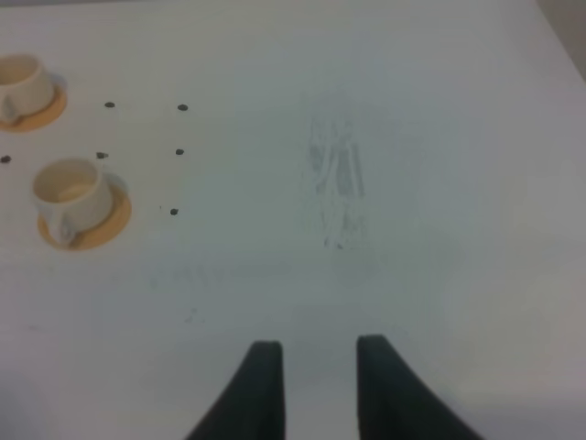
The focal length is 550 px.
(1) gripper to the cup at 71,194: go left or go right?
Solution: Left for the cup at 71,194.
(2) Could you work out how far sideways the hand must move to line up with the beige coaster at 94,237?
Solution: It comes to 16.0 centimetres left.
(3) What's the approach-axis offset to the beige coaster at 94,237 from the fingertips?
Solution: Roughly 30.6 centimetres ahead of the tips.
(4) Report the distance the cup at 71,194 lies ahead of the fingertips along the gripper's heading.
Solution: Around 33.5 centimetres to go.
